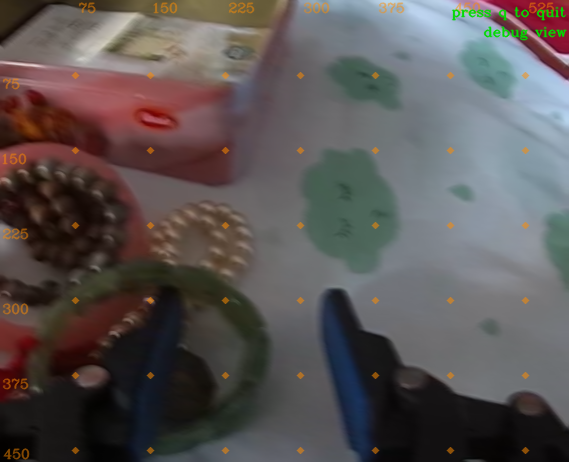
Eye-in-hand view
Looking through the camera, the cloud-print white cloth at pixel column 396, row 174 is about 0.191 metres away.
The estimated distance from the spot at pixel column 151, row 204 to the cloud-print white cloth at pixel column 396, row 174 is 0.113 metres.
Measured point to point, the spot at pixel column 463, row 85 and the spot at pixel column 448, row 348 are 0.199 metres apart.
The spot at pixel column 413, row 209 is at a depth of 0.178 metres.
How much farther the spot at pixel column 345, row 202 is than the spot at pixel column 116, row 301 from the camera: 0.058 metres.
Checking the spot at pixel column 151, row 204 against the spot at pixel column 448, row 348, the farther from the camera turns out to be the spot at pixel column 151, row 204.
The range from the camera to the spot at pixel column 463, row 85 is 0.256 metres.
